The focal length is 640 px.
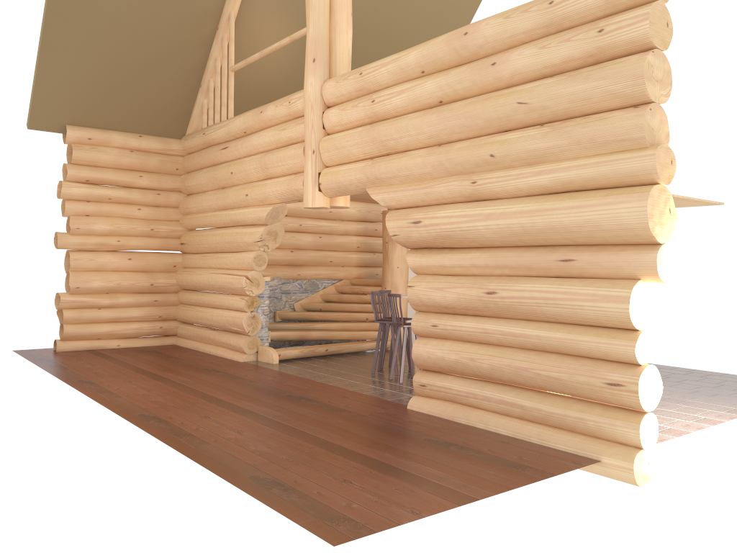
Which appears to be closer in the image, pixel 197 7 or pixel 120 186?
pixel 197 7

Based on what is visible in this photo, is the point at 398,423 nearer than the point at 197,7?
Yes

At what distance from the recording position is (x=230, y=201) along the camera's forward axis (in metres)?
11.8

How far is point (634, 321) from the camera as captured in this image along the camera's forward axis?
5.62 m

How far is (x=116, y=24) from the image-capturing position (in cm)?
1151

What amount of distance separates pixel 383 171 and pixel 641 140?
137 inches

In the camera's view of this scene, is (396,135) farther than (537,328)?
Yes

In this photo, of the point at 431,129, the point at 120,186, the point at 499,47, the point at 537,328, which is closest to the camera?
the point at 537,328

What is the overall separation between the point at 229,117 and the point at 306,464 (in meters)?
8.44

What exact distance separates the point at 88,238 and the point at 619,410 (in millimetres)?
10535

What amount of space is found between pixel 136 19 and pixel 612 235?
971 centimetres

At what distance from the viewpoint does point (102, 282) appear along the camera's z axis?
41.7 feet

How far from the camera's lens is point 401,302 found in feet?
43.7

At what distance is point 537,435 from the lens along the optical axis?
247 inches

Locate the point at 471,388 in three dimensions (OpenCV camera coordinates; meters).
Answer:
(1.14, 1.24, 7.07)

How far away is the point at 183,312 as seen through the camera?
1341 cm

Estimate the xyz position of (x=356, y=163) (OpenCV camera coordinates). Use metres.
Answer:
(-0.16, -1.57, 8.85)

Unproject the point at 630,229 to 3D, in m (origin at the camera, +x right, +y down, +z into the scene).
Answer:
(2.30, -0.41, 5.58)

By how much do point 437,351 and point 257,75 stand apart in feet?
28.1

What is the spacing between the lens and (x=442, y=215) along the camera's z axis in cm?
737

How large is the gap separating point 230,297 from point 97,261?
307 centimetres

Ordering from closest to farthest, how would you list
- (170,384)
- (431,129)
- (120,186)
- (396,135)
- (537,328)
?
(537,328) < (431,129) < (396,135) < (170,384) < (120,186)

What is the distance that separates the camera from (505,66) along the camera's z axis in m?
6.78
